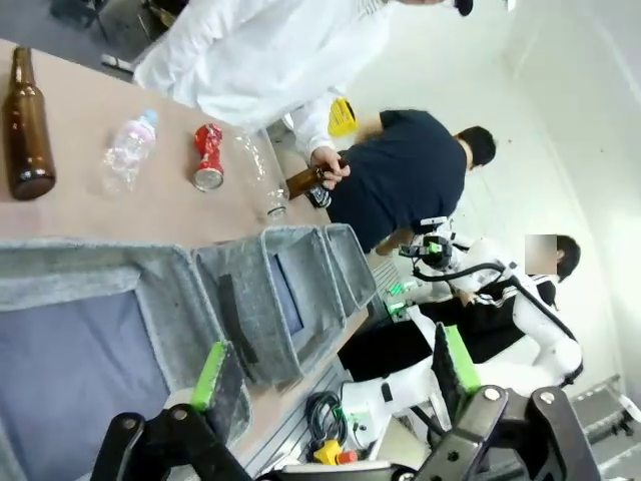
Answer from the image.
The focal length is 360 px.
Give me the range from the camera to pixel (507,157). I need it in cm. 285.2
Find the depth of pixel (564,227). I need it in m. 2.761
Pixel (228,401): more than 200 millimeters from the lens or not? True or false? False
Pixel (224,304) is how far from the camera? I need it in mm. 484
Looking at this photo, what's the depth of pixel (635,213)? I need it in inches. 71.1
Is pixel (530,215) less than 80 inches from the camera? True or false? False
